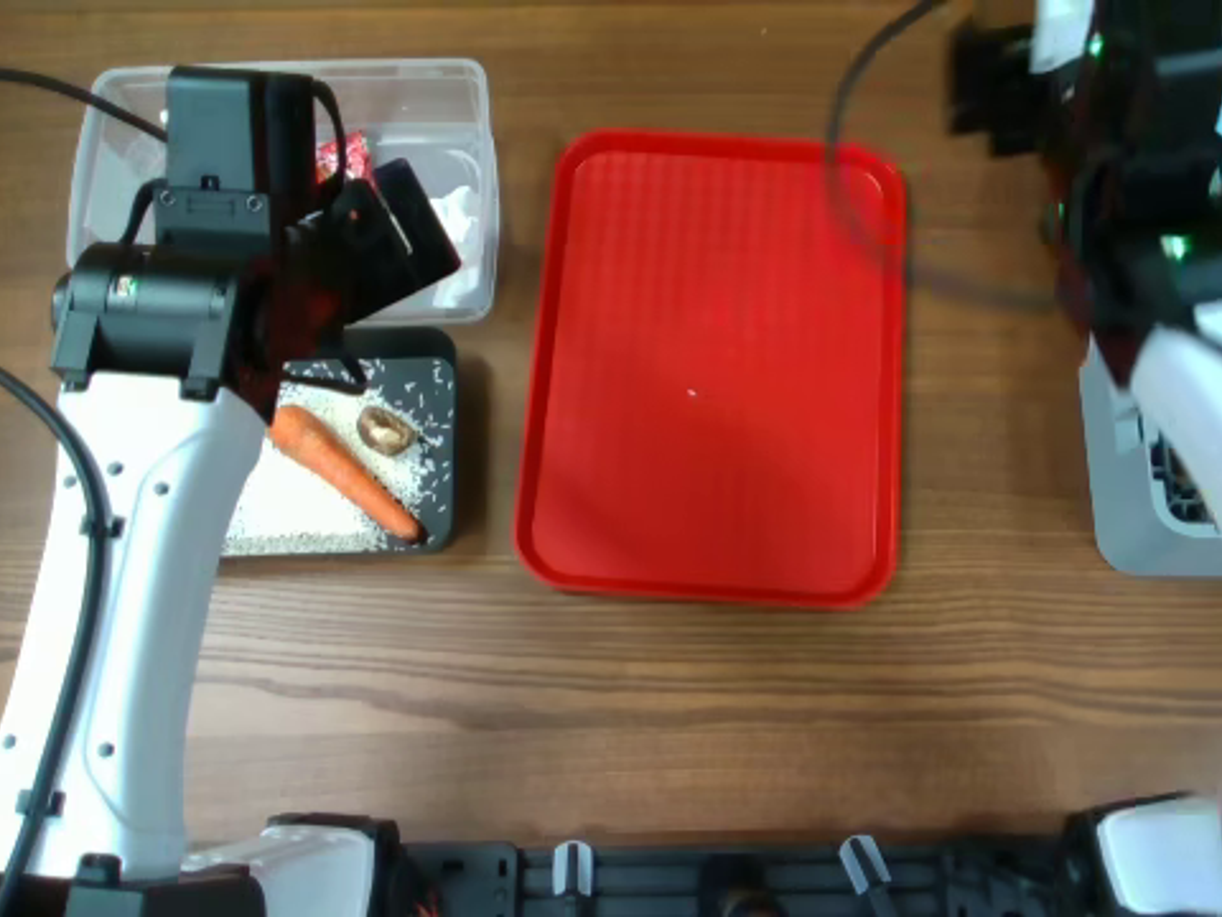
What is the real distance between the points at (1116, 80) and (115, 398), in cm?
44.0
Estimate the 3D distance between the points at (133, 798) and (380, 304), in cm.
30.6
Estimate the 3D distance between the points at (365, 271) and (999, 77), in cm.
36.0
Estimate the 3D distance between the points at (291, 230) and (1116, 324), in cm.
39.4
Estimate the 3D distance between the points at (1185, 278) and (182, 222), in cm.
43.5
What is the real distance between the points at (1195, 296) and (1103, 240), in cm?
5.3
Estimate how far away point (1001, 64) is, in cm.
63.0
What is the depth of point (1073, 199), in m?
0.572
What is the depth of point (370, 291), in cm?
62.5
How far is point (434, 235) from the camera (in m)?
0.638
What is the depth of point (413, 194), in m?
0.638
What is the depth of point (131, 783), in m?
0.395
